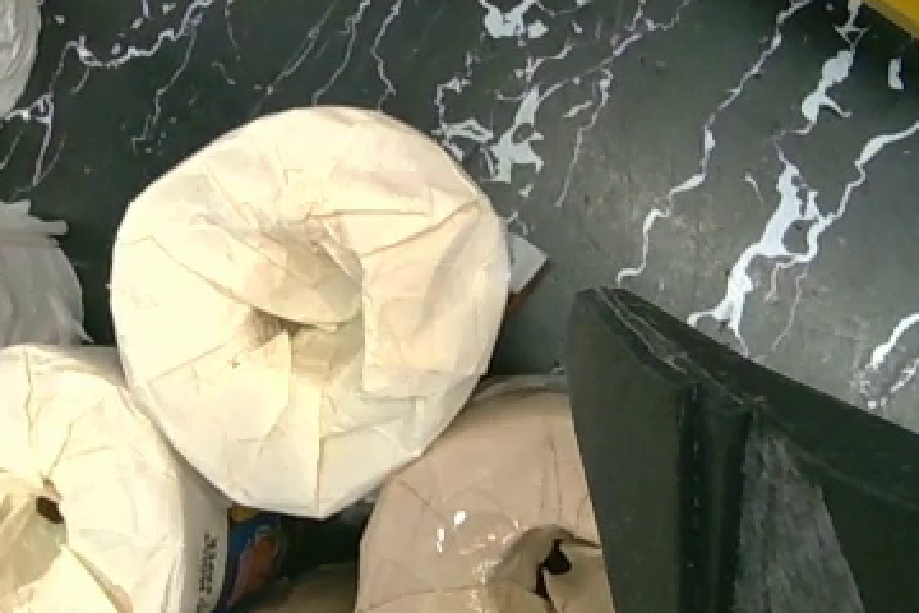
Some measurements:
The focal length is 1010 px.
<question>teleop here, will the paper towel wrapper seen at (315,269) fit between the pads at 5 cm open?</question>
<answer>Nope.</answer>
<question>Range to the paper towel wrapper seen at (315,269), in centimeters? Tell me briefly.</question>
<answer>29.3 cm or so.</answer>
